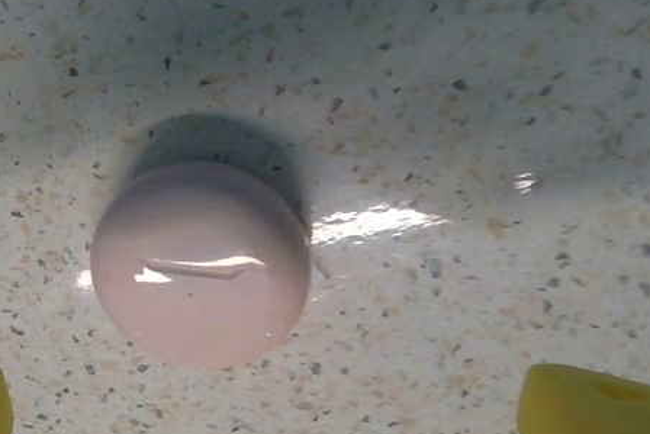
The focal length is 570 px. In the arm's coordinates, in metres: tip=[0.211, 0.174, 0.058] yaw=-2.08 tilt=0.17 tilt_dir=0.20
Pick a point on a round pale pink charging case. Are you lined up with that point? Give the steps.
Round pale pink charging case: at (199, 250)
Spot straight below the gripper: (277, 303)
Error right in the picture ≈ -0.016 m
Error up in the picture ≈ 0.012 m
Picture right, in the arm's axes = (cos(yaw), sin(yaw)) = (cos(-2.08), sin(-2.08)) = (-0.487, -0.873)
Picture up, in the arm's axes = (-sin(yaw), cos(yaw)) = (0.873, -0.487)
Move = error right × picture right + error up × picture up = -0.016 × (-0.487, -0.873) + 0.012 × (0.873, -0.487) = (0.018, 0.008) m
Goal = tip + move = (0.211, 0.174) + (0.018, 0.008) = (0.229, 0.182) m
Length of the move = √(0.018² + 0.008²) = 0.01970 m
Lined up (within 0.02 m)? 0.01970 < 0.02, so yes
